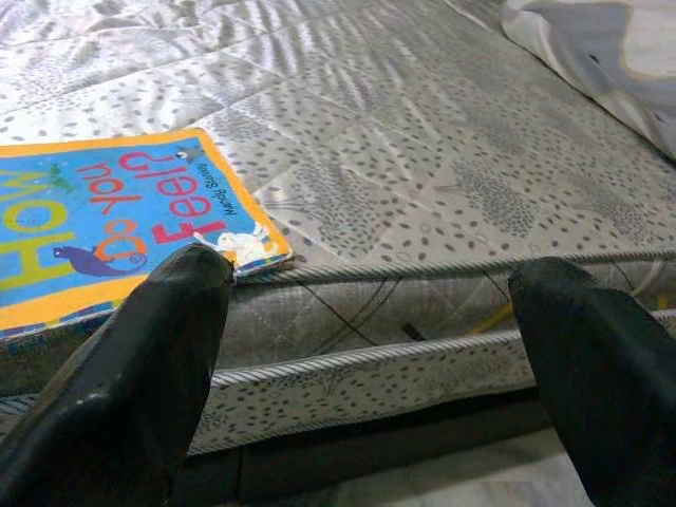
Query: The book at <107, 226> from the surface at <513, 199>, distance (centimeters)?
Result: 35.3 centimeters
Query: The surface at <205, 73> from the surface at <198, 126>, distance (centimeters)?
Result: 10.6 centimeters
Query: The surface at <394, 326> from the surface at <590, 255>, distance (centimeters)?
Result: 19.7 centimeters
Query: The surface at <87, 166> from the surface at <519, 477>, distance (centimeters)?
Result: 72.7 centimeters
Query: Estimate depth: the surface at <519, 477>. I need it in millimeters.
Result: 676 millimeters
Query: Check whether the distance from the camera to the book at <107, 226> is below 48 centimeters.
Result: yes
